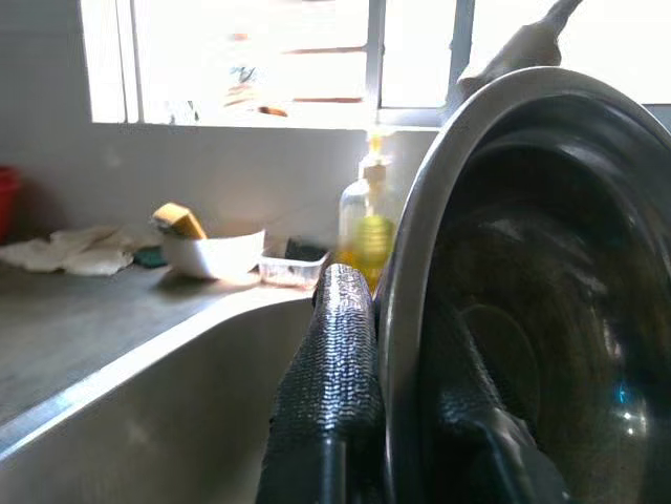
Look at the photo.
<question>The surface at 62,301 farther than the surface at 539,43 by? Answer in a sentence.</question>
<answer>Along the viewing axis, the surface at 62,301 lies beyond the surface at 539,43 by 21.3 centimeters.</answer>
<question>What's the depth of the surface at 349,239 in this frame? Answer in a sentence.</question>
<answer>The surface at 349,239 appears at a camera distance of 48.7 centimeters.</answer>
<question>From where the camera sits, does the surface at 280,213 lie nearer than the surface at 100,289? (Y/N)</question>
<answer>N</answer>
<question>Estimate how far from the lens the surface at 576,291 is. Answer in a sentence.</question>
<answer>The picture puts the surface at 576,291 at a depth of 15.4 centimeters.</answer>
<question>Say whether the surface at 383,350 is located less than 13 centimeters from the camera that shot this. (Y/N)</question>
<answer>Y</answer>
